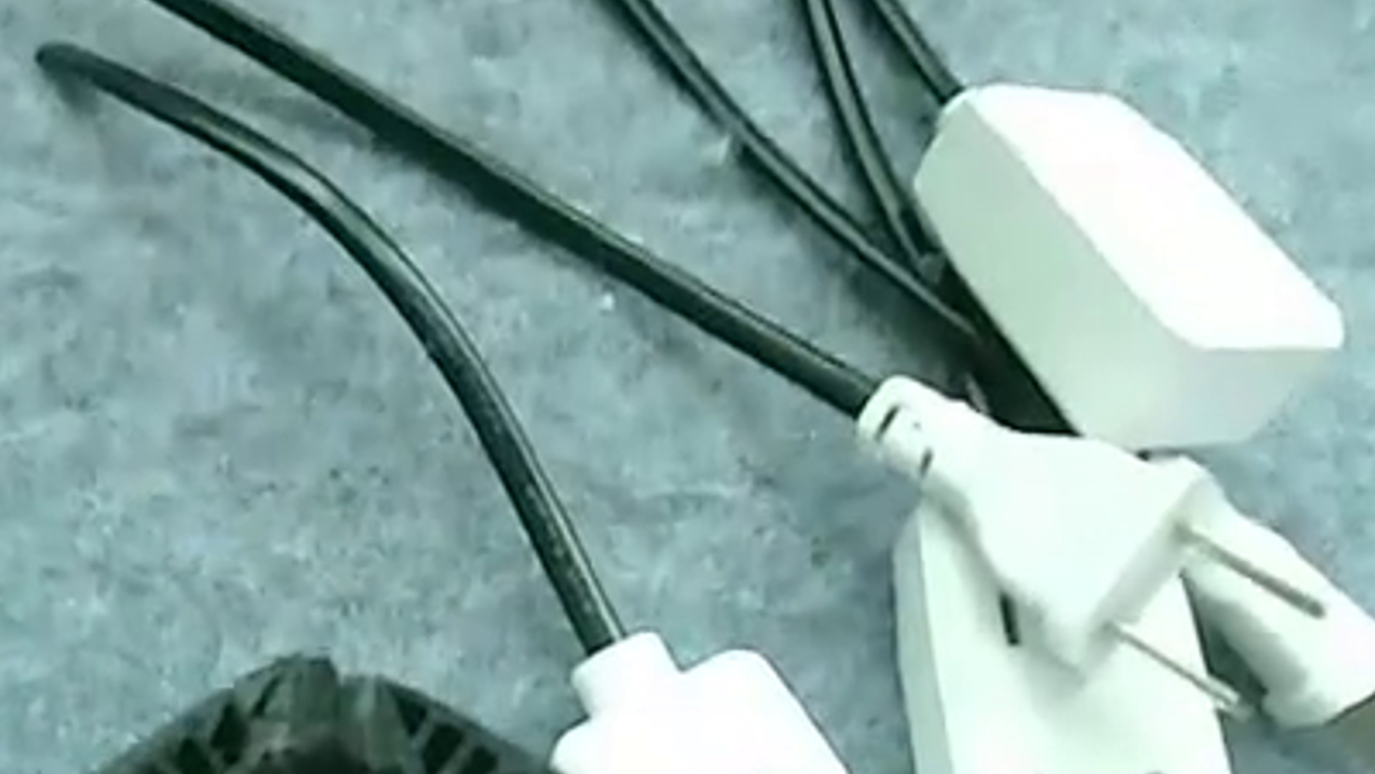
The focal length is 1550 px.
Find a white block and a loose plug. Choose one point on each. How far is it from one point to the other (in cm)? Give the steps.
White block: at (1122, 263), depth ≈ 18.2 cm
Loose plug: at (1063, 510), depth ≈ 17.1 cm
Gap in the image plane ≈ 3.0 cm
Depth gap = 18.2 - 17.1 = 1.1 cm
Distance = sqrt(gap in the image plane^2 + depth gap^2) = sqrt(3.0^2 + 1.1^2) = 3.2 cm
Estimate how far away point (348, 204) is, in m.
0.21
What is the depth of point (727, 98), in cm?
22.8
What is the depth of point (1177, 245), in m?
0.19
